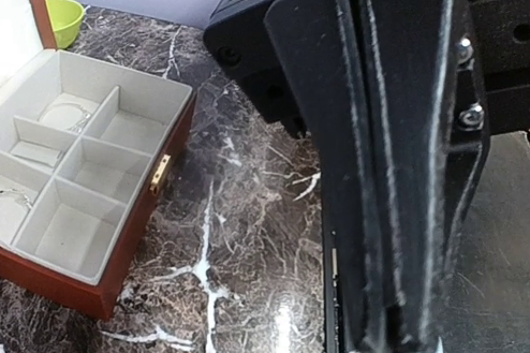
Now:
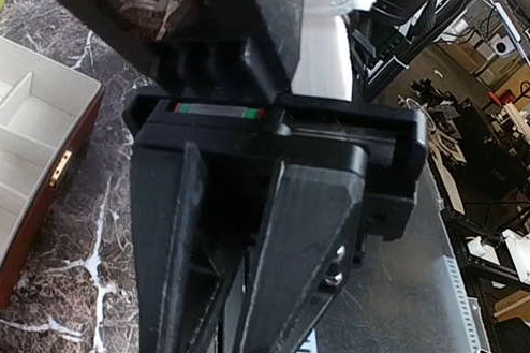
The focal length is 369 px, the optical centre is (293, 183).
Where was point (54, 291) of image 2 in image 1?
[161, 299]
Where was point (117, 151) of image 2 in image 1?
[217, 155]
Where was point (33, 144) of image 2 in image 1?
[128, 153]
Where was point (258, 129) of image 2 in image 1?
moved
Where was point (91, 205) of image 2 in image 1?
[195, 210]
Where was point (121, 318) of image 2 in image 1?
[235, 323]
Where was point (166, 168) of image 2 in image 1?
moved
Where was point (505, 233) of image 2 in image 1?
out of view
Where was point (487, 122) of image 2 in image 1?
out of view
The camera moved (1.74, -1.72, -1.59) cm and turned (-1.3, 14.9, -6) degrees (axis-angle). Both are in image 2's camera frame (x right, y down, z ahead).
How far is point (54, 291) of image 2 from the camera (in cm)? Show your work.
In image 1: (161, 299)
Lens distortion: too large to triangulate
Depth ≈ 25.1 cm
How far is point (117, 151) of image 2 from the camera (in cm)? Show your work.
In image 1: (217, 155)
Lens distortion: too large to triangulate
Depth ≈ 37.2 cm
